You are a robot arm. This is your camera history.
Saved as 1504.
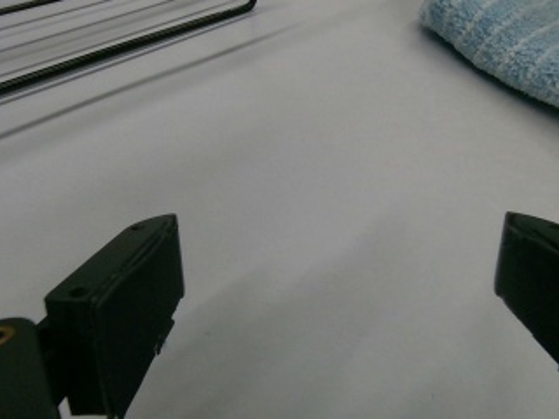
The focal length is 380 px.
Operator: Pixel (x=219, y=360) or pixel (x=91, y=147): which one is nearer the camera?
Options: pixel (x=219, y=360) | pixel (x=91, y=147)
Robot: pixel (x=219, y=360)
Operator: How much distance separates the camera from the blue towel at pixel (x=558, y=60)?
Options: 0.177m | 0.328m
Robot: 0.177m
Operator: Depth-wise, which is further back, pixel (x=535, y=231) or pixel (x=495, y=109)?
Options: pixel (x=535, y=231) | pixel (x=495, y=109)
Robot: pixel (x=495, y=109)
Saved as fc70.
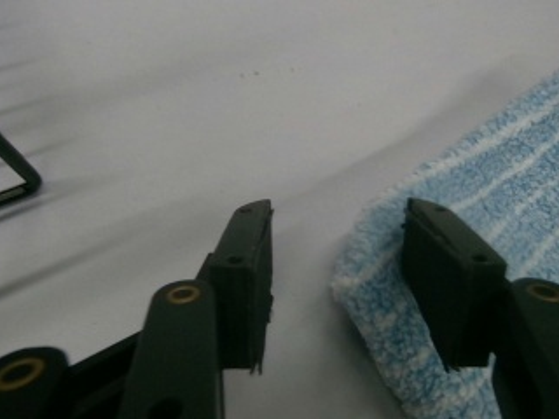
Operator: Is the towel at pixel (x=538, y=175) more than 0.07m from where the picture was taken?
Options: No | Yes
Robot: Yes
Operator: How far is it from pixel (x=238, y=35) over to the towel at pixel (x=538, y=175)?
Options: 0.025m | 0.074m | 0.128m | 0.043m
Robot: 0.128m
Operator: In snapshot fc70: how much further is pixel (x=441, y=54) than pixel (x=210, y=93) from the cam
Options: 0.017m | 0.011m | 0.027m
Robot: 0.027m
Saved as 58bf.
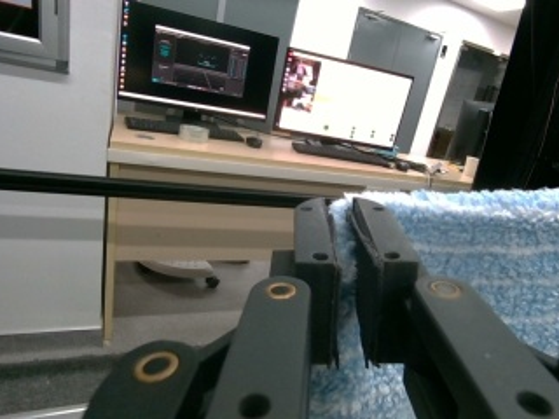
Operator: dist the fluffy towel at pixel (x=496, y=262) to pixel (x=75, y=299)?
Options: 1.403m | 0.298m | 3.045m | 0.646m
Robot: 1.403m
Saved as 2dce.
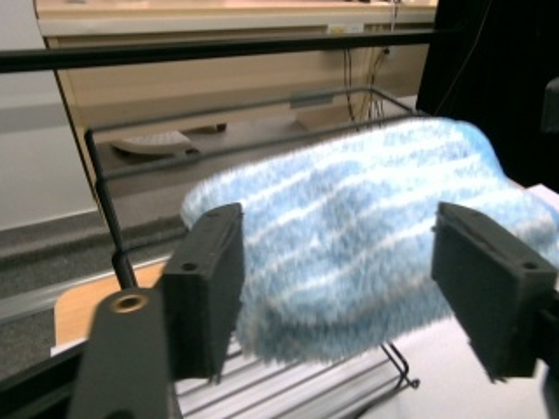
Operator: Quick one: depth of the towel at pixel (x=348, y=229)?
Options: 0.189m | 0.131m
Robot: 0.131m
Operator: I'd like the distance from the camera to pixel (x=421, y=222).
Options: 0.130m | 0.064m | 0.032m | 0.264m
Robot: 0.130m
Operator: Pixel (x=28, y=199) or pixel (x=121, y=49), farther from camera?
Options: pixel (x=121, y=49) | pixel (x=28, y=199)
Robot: pixel (x=28, y=199)
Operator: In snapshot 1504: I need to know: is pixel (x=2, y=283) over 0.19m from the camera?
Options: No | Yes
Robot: No
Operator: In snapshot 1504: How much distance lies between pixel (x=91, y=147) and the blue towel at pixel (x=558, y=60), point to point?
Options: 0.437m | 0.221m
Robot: 0.221m
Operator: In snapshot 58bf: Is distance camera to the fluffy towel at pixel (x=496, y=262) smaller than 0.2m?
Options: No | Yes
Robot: Yes
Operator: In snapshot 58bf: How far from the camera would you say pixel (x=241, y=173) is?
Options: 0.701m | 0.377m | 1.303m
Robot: 1.303m
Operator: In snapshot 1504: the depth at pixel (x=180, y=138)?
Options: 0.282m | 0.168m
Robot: 0.168m
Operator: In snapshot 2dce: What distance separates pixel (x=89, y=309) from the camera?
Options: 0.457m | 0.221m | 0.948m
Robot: 0.457m
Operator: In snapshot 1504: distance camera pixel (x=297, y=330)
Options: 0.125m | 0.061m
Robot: 0.125m
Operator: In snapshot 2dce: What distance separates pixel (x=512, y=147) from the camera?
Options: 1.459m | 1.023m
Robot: 1.459m
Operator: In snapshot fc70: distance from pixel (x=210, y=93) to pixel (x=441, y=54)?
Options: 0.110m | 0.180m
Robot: 0.110m
